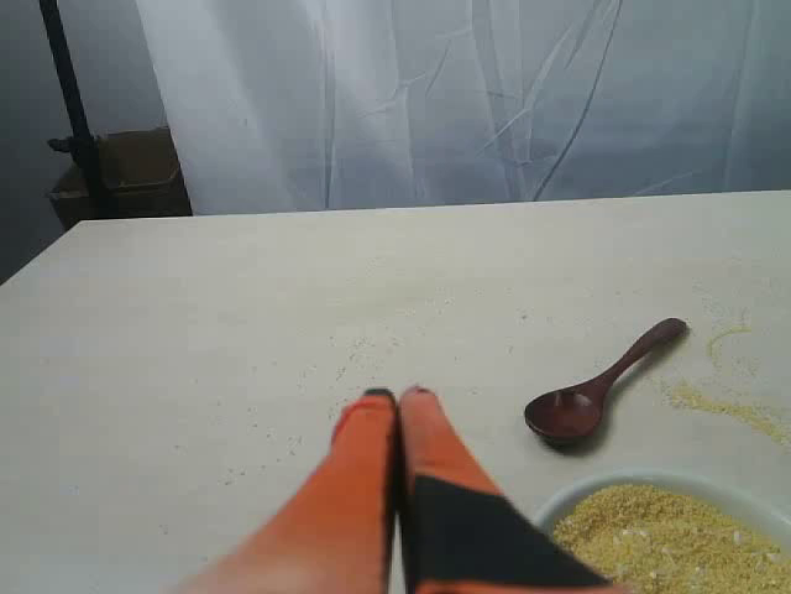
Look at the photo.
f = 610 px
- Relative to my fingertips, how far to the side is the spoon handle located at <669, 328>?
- 19.9 centimeters right
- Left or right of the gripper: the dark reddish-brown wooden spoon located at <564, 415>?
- Right
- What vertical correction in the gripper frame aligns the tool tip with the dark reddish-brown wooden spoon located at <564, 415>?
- 14.2 centimeters down
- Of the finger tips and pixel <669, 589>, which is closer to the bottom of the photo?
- Pixel <669, 589>
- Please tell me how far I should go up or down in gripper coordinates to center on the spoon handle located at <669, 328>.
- 12.5 centimeters down
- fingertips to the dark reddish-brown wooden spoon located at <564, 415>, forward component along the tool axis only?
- About 21.7 centimeters
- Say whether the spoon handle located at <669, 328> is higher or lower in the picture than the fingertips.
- Higher
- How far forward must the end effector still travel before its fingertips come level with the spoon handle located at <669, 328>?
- About 30.3 centimeters
